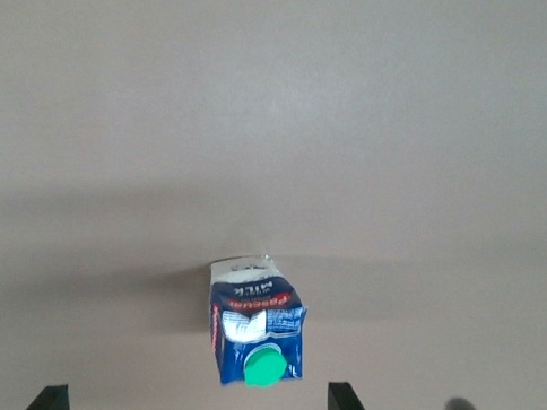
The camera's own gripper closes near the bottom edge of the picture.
At what distance from the camera does the milk at pixel (255,334) appear? In inches, please. Digits only. 13.0
How far does the milk at pixel (255,334) sit to either side of the jaws? In inches, please. Digits only. Count right as positive. 1.3
